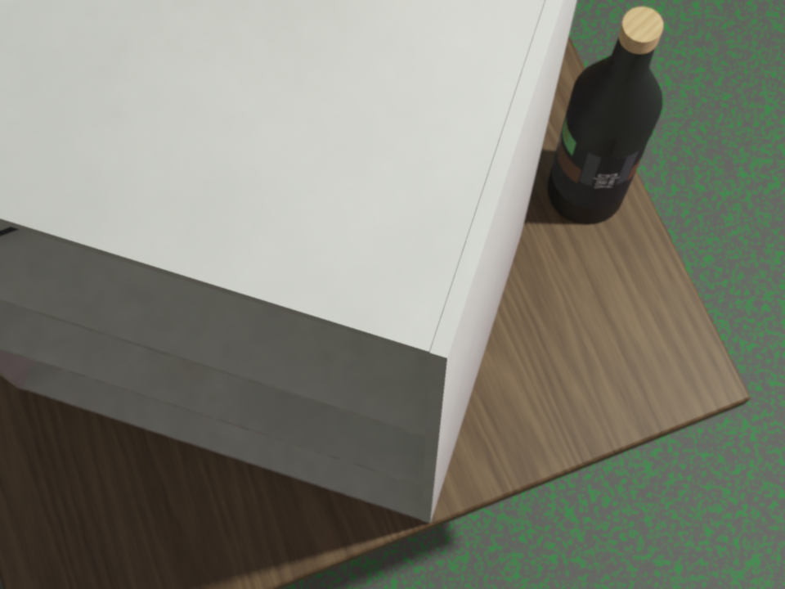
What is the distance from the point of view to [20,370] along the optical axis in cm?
106.3

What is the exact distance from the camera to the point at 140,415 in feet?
3.52

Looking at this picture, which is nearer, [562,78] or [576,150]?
[576,150]

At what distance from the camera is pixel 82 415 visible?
108.1cm

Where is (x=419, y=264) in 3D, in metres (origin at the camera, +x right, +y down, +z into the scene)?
(0.013, -0.014, 0.533)

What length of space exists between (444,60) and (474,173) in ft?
0.20

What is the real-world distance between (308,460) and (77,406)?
0.22m

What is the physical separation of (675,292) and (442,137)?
61.3cm

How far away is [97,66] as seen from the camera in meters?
0.57

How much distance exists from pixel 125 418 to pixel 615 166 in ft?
1.63

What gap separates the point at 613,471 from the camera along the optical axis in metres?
1.70

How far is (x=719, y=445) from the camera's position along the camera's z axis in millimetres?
1714

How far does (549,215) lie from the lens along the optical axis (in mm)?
1137

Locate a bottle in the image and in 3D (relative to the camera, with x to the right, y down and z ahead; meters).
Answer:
(607, 124), at (0.176, -0.138, 0.948)

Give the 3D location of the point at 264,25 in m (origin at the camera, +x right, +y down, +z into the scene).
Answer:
(-0.063, -0.133, 0.575)

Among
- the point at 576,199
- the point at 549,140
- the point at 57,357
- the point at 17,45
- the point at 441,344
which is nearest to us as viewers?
the point at 441,344

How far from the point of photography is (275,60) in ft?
1.86

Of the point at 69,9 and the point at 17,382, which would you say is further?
the point at 17,382
